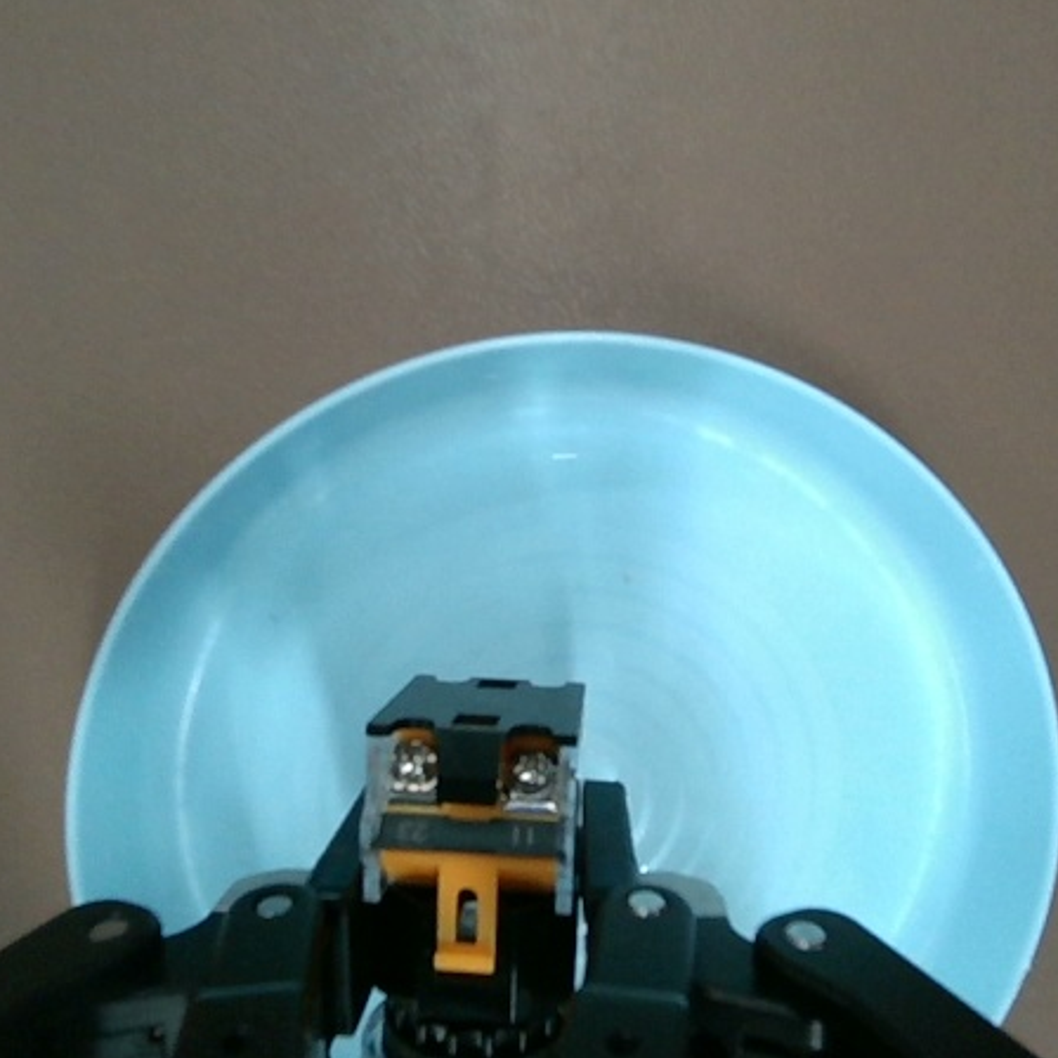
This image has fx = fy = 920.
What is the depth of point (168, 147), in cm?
16.9
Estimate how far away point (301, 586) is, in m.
0.175
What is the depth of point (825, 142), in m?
0.178
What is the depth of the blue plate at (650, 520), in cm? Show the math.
Actual size ≈ 17.2 cm
Opposite edges: (124, 602), (1051, 703)
Size in the image = √((1051 − 124)² + (703 − 602)²) = 932 px
Distance from the camera = focal length × actual size / size in the image = 920 × 17.2 / 932 = 17.0 cm
